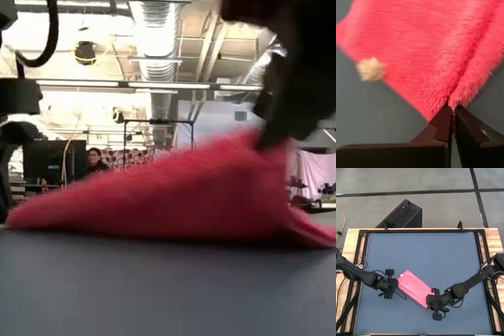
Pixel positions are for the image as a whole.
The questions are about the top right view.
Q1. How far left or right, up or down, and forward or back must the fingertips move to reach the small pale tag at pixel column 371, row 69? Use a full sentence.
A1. Your fingertips get to the small pale tag at pixel column 371, row 69 if you move the hand 0.067 metres to the left, 0.025 metres up and 0.029 metres forward.

